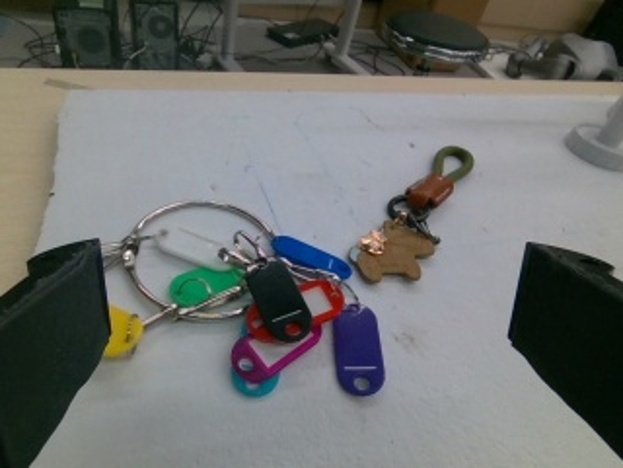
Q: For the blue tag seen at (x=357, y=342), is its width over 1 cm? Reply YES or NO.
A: YES
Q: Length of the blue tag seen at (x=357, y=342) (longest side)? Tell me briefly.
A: Approximately 4 cm.
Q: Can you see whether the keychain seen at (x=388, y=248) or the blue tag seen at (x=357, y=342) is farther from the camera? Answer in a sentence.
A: The keychain is further.
